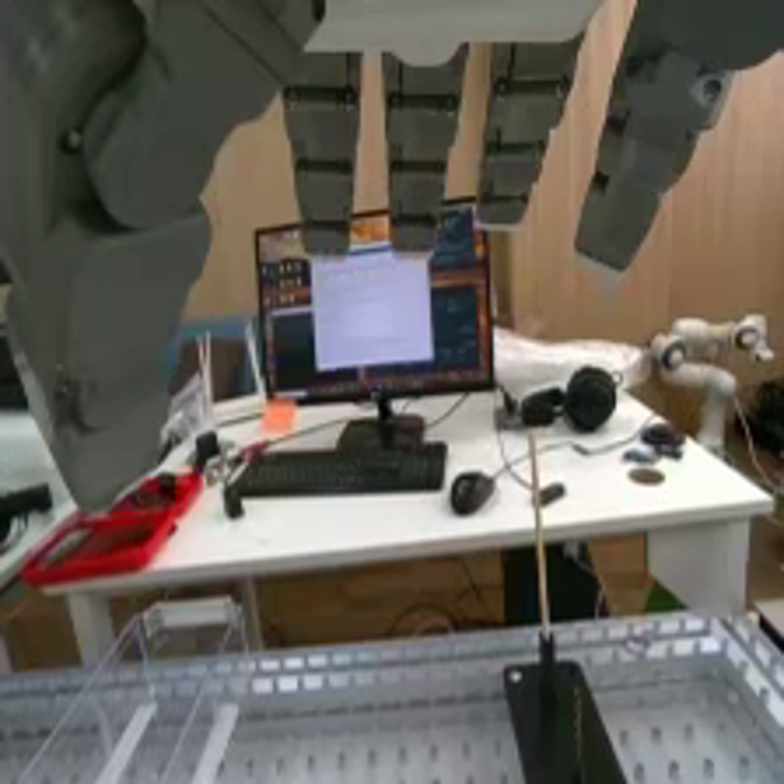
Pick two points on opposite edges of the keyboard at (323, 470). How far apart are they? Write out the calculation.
Real span ~ 41.6 cm
Endpoints: (242, 474), (442, 466)
Apparent span = sqrt((442 - 242)**2 + (474 - 466)**2) = 200 px
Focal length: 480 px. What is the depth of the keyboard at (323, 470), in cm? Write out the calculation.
Depth = focal length * real span / apparent span = 480 * 41.6 / 200 = 99.8 cm
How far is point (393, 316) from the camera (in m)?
1.077
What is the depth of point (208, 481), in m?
1.026
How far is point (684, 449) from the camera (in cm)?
91.9
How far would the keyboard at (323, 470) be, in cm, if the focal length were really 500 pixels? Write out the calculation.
Depth = focal length * real span / apparent span = 500 * 41.6 / 200 = 104.0 cm
